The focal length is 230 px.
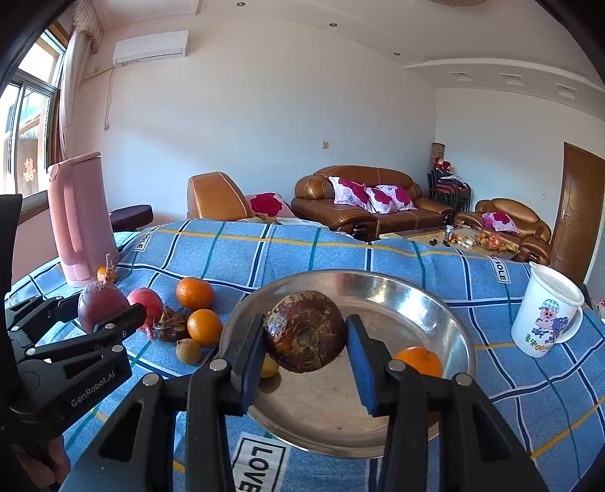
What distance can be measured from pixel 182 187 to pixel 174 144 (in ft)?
1.533

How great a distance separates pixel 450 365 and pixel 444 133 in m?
4.772

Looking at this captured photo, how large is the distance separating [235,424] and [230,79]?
273.1 centimetres

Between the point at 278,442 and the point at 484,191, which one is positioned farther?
the point at 484,191

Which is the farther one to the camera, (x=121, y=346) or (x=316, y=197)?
(x=316, y=197)

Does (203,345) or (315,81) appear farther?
(315,81)

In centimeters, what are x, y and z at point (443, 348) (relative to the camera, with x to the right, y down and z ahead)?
(14.2, 9.1, 19.6)

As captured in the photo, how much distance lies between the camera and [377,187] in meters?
2.748

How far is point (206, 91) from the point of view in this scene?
175.5 centimetres

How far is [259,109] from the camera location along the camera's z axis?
2.107 metres

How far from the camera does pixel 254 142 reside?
7.353 feet

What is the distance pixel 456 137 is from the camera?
315.1cm

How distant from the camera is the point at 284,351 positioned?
0.320 ft

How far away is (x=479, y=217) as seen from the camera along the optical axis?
100.39 inches

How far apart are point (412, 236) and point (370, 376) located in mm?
1721

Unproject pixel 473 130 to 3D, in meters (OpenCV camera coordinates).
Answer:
(2.978, -2.304, 2.793)

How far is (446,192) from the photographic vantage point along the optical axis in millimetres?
3123

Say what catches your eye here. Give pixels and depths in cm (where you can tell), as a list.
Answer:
- dark brown round fruit (304, 331): 10.0 cm
- red fruit (146, 301)
- steel bowl (446, 314): 21.3 cm
- small brown fruit (188, 351): 18.4 cm
- small yellow fruit (269, 369): 18.0 cm
- white cartoon mug (548, 310)
